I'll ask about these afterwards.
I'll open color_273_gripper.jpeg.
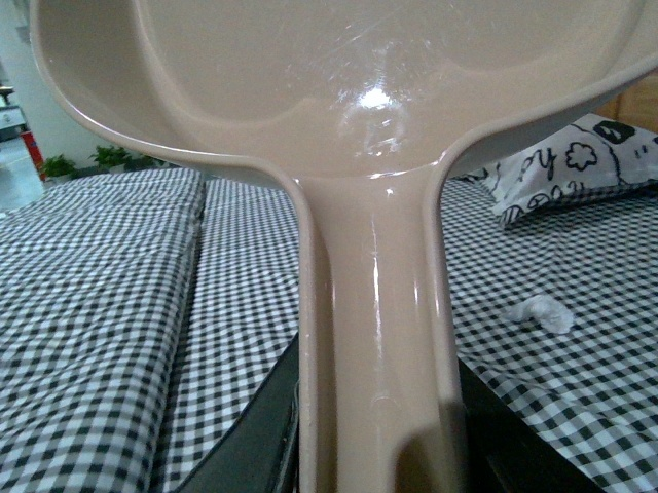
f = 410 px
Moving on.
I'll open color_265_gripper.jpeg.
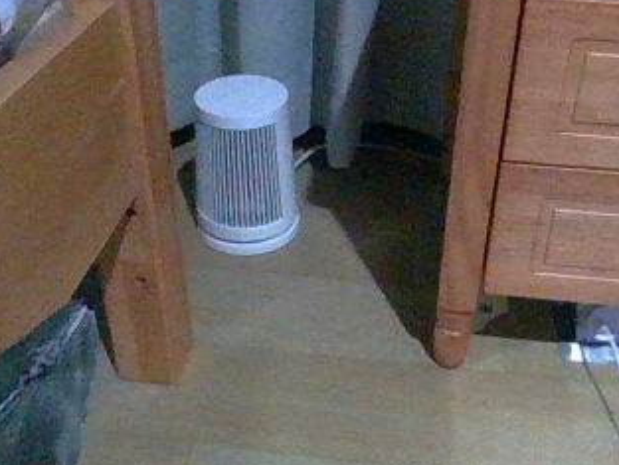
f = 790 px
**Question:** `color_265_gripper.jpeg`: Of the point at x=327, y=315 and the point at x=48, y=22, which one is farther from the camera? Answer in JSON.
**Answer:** {"answer": "point at x=327, y=315"}

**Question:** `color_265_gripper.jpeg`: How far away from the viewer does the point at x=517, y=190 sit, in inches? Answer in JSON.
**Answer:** {"answer_in": 26.7}

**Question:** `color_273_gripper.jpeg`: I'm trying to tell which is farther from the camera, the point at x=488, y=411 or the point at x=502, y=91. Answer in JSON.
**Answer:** {"answer": "point at x=502, y=91"}

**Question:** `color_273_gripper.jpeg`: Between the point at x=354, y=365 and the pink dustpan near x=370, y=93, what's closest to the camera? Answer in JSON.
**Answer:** {"answer": "point at x=354, y=365"}

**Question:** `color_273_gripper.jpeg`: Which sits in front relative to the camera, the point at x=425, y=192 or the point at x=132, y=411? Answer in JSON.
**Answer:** {"answer": "point at x=425, y=192"}

